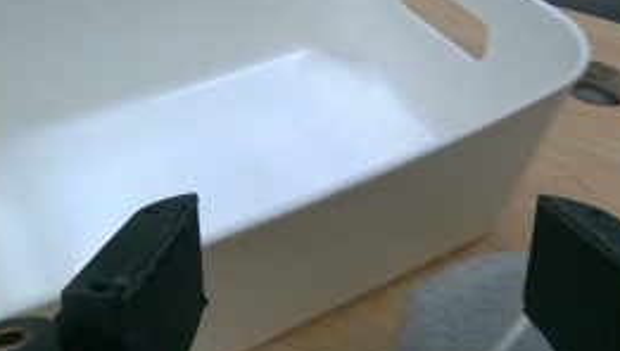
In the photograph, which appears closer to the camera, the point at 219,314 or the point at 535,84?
the point at 219,314

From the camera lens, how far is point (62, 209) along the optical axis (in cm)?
26.0

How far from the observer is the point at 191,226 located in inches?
3.49

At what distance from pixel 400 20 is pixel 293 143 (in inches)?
3.61

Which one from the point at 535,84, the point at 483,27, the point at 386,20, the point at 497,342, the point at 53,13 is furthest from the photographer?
the point at 483,27

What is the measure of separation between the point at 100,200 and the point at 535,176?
0.742ft

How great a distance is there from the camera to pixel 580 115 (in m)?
0.304

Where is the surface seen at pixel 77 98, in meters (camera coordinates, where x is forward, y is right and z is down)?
(0.304, -0.135, -0.045)

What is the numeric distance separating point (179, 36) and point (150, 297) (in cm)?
26.4

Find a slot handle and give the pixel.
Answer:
[445,15]

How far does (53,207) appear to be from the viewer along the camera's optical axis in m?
0.261

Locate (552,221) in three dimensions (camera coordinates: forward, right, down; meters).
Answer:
(0.091, 0.043, 0.008)

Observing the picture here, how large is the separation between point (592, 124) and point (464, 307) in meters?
0.170

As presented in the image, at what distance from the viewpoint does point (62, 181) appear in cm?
27.4

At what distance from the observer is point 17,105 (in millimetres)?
290

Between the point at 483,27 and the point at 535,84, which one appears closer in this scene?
the point at 535,84

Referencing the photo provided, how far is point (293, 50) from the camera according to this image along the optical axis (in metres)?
0.354

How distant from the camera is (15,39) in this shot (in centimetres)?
26.7
